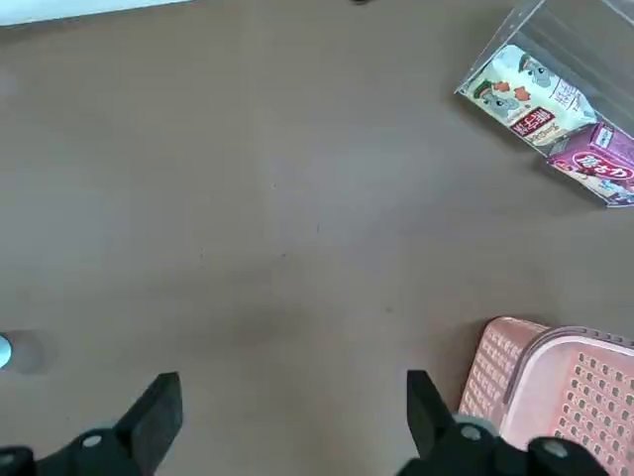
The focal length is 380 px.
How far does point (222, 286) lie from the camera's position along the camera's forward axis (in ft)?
2.054

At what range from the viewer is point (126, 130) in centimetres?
61.0

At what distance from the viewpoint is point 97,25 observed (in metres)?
0.600

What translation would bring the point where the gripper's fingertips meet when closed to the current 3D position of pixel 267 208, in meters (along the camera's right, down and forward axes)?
(-0.072, -0.104, 0.462)

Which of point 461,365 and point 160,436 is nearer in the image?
point 160,436

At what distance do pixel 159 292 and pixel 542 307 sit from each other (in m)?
0.630

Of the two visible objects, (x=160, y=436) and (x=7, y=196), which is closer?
(x=160, y=436)

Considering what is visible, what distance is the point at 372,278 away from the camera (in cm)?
62.6

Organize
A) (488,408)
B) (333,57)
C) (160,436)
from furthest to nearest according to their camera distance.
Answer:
(333,57)
(488,408)
(160,436)

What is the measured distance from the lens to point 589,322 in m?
0.630

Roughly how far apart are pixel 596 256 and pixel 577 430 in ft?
0.922

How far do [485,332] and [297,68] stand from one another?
1.704 feet

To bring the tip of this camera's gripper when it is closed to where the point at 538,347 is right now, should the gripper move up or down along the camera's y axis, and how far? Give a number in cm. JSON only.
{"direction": "down", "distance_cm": 8.0}

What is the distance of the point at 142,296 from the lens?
0.627m

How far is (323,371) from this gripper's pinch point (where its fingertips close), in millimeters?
508

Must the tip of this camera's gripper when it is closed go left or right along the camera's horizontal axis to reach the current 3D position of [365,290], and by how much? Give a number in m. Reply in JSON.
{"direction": "right", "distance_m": 0.085}

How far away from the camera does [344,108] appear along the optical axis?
608 mm

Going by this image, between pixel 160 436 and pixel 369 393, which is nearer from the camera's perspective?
pixel 160 436

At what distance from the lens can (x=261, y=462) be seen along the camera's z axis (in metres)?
0.647

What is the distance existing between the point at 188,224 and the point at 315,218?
0.205 m

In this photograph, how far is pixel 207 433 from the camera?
2.109ft

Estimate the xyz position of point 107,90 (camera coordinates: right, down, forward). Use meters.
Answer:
(-0.336, -0.237, 0.606)

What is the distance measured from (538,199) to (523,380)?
0.294 metres

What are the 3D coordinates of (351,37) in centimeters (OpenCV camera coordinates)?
(5.2, -31.9, 60.1)

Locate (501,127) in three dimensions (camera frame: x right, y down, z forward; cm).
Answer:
(29.3, -18.0, 61.0)

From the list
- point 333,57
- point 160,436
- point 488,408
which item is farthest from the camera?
point 333,57

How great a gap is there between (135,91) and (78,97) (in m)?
0.091
